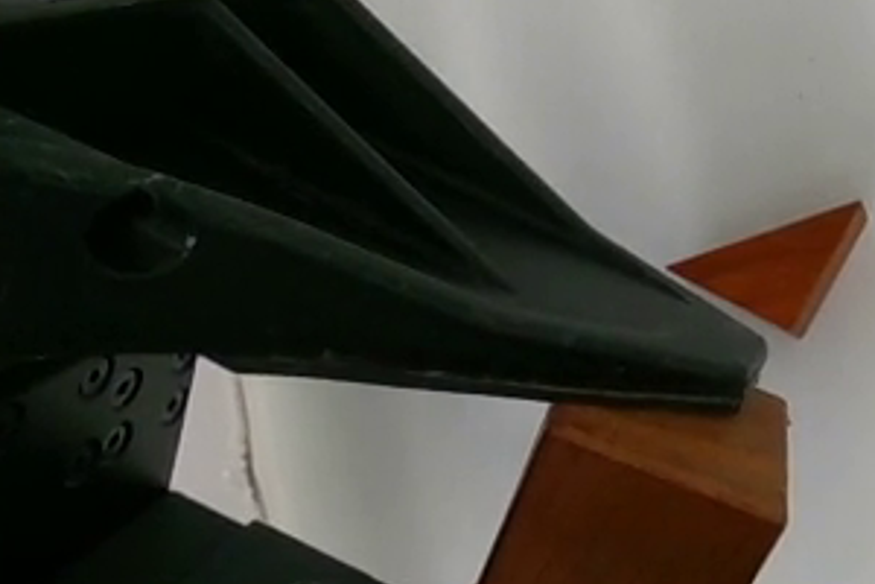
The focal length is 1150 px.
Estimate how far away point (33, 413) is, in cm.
14.9
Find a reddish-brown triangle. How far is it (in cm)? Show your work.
Pixel: (777, 273)
Opposite edges: (765, 231), (801, 333)
Apparent size = sqrt((801 - 765)^2 + (333 - 231)^2) = 108 px
Real size: about 3.1 cm
Depth = focal length * real size / apparent size = 1150 * 3.1 / 108 = 33.0 cm
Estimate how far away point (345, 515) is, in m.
0.406
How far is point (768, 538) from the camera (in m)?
0.132
